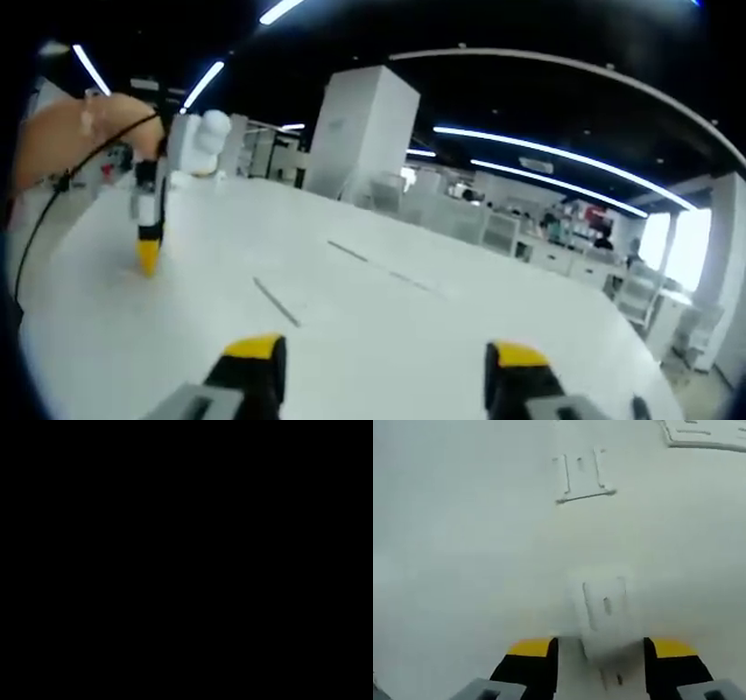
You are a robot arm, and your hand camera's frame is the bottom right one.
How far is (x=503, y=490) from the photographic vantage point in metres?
0.147

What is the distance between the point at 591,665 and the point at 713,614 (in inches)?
3.75

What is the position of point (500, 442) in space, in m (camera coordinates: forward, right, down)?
(0.152, -0.062, -0.110)

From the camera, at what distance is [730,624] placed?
3.72 inches

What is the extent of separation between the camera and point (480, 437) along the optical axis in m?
0.161

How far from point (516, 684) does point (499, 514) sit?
0.123m

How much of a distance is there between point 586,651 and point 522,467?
147 mm

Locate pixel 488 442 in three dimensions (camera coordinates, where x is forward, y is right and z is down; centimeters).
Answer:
(15.7, -7.8, -11.5)

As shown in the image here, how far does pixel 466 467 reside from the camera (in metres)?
0.162

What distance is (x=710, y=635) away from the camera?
99 mm

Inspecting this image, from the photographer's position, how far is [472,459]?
16.0cm

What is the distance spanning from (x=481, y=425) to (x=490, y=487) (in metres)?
0.092

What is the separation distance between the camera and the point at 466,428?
0.557 feet

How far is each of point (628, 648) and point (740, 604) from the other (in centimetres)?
9.6

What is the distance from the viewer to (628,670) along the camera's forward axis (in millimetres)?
110

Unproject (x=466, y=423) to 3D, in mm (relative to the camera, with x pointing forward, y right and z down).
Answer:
(171, -125, -162)

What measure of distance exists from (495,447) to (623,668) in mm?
214

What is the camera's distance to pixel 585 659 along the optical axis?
11.8cm
